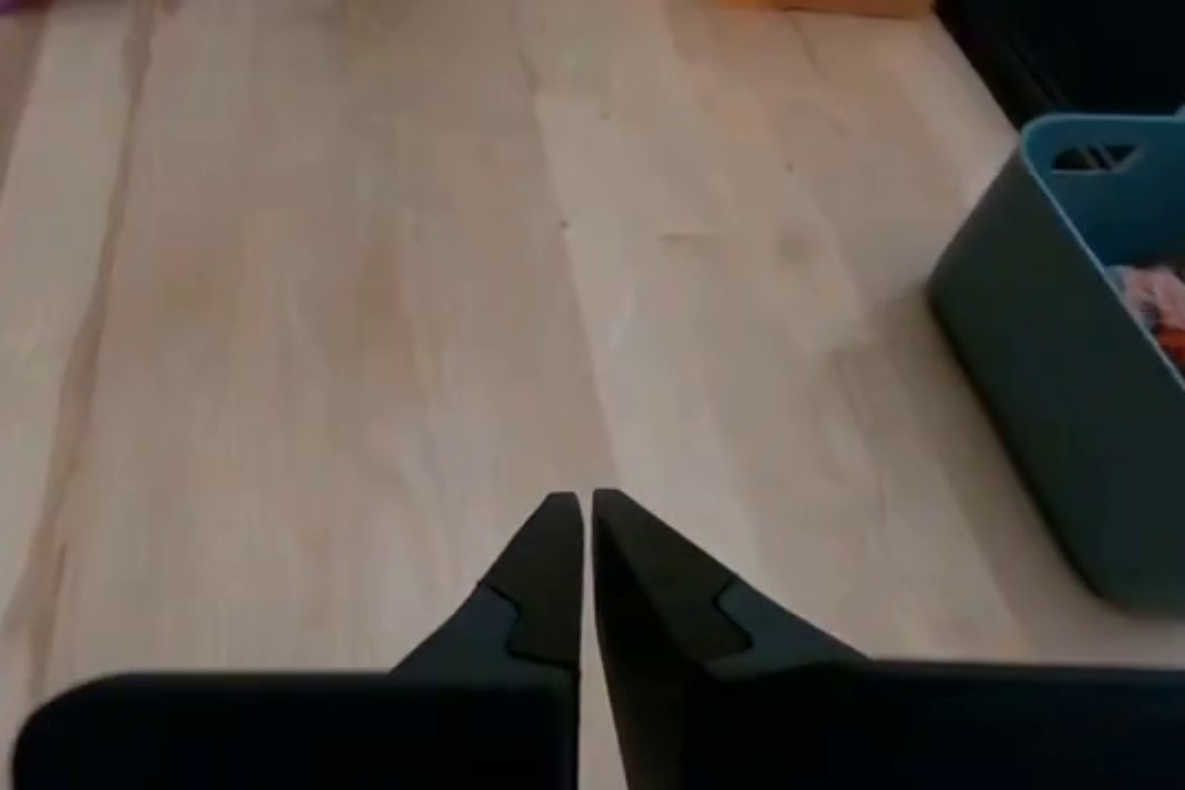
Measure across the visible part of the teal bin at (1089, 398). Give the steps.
Actual span ≈ 18.2 cm
Edges: (1068, 117), (1068, 558)
Span in the image = 558 − 117 = 441 px
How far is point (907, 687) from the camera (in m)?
0.035
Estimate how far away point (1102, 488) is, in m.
0.257
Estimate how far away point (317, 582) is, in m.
0.229
